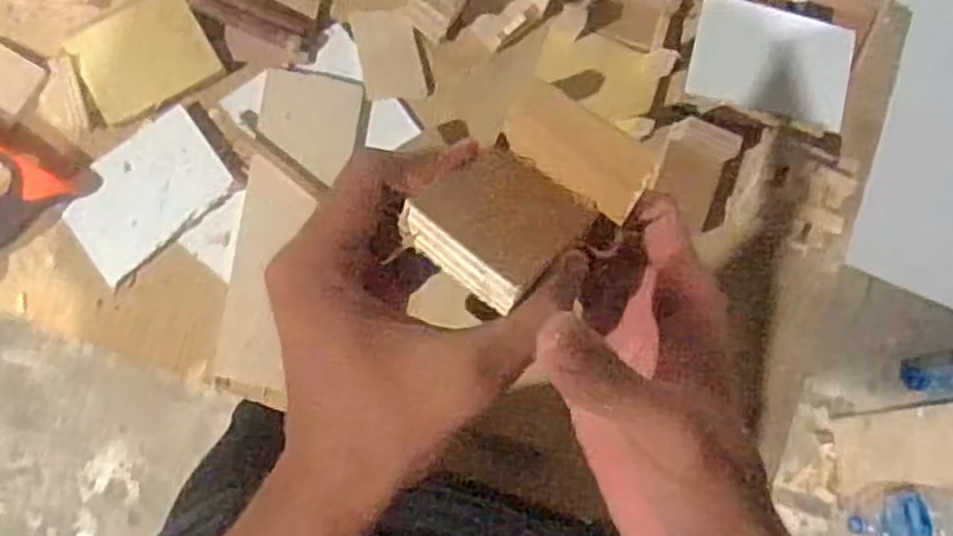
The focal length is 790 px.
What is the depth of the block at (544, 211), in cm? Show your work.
Edge pixels: (456, 283), (620, 128)
Real span ~ 8.3 cm
Apparent span = sqrt((620 - 456)**2 + (283 - 128)**2) = 226 px
Distance from the camera = focal length * real span / apparent span = 790 * 8.3 / 226 = 29.0 cm
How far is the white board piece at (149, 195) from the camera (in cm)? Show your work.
Edge pixels: (78, 244), (211, 140)
Real span ~ 13.7 cm
Apparent span = sqrt((211 - 78)**2 + (244 - 140)**2) = 169 px
Distance from the camera = focal length * real span / apparent span = 790 * 13.7 / 169 = 64.0 cm
